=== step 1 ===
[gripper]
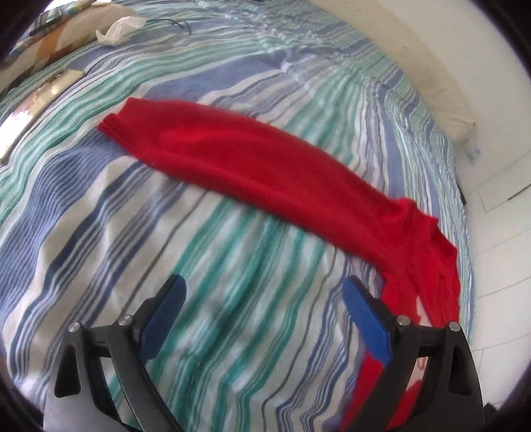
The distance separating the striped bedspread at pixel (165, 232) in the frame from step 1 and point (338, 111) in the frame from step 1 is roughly 33.1 centimeters.
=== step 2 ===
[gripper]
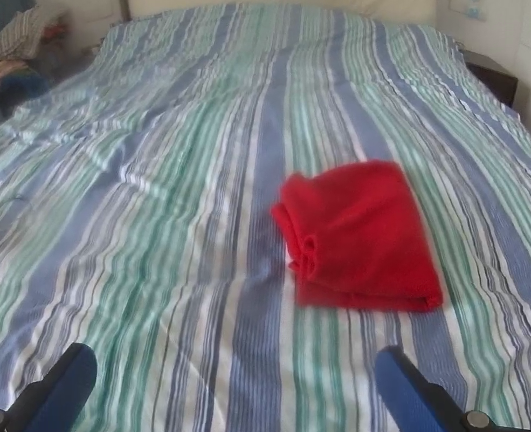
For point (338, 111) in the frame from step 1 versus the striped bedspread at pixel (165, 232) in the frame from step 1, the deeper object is point (338, 111) in the frame from step 1.
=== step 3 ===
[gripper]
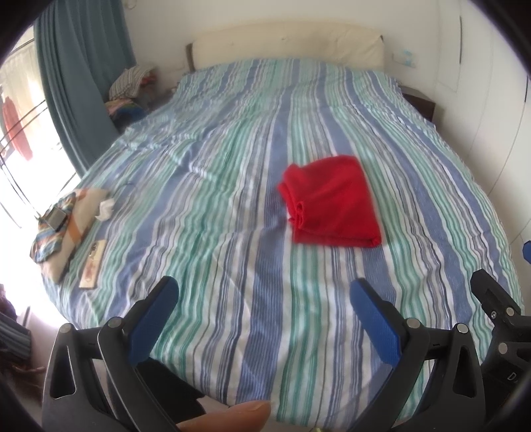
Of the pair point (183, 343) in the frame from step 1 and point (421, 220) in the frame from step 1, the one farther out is point (421, 220) in the frame from step 1.
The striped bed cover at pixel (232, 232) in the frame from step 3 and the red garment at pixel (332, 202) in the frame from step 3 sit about 21.3 centimeters from each other.
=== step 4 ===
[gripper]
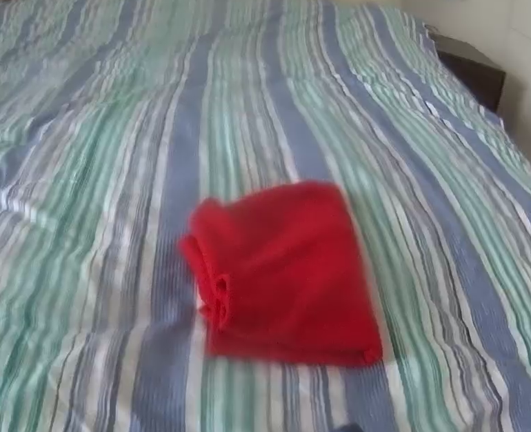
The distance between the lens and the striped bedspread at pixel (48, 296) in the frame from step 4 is 41.7 centimeters.
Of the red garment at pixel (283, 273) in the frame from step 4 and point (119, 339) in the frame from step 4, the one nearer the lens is point (119, 339) in the frame from step 4.
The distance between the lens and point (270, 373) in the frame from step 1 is 11.1 centimeters.
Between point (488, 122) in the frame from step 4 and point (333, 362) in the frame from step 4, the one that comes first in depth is point (333, 362) in the frame from step 4.
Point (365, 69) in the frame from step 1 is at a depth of 77.5 centimeters.
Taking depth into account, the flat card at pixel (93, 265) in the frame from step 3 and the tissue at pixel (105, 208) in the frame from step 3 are 18.2 centimeters apart.
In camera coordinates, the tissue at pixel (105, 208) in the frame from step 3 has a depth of 48.7 centimeters.
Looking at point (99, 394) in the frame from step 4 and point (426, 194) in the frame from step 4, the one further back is point (426, 194) in the frame from step 4.
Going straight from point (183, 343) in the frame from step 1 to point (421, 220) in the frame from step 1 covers 37.5 centimeters.
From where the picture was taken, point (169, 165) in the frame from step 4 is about 64.6 centimeters away.
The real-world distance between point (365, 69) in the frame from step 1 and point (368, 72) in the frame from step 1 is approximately 3.2 centimeters.
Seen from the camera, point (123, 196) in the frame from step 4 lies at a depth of 57.3 centimeters.
